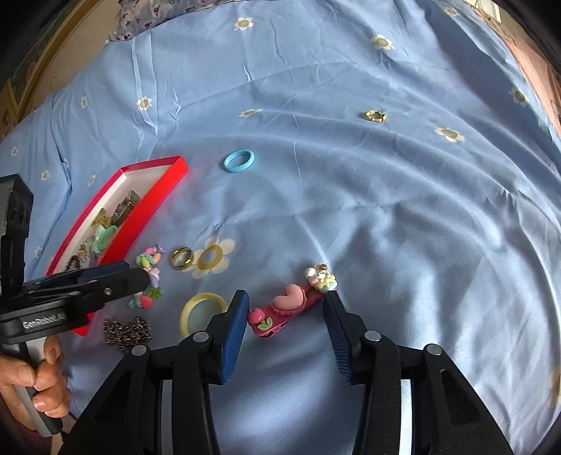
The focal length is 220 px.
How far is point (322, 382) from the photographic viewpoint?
8.8 centimetres

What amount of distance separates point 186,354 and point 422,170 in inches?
8.49

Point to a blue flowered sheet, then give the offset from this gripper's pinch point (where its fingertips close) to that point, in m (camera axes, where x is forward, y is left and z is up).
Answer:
(351, 196), offset (0.041, -0.054, 0.073)

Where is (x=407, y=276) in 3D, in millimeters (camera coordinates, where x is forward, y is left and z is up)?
(113, -74, -22)

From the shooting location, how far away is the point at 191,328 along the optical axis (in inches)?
4.89

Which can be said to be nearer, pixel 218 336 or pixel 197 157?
pixel 218 336

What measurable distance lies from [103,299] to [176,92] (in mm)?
523

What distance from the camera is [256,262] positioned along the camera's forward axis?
155mm

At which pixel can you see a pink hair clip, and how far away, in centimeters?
(291, 305), 11.6 centimeters

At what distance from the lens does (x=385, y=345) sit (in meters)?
0.068

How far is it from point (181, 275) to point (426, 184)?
0.735ft

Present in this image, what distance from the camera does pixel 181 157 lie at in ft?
0.905

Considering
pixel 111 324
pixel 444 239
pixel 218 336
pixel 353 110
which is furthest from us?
pixel 353 110

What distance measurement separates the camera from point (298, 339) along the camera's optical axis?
0.109 m

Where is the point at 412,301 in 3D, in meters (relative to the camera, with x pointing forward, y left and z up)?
(0.103, -0.072, -0.034)

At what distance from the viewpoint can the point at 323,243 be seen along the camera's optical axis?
15.0 cm

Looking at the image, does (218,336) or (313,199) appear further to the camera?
(313,199)

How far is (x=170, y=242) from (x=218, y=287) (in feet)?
0.294

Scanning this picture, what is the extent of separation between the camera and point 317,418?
0.247 feet
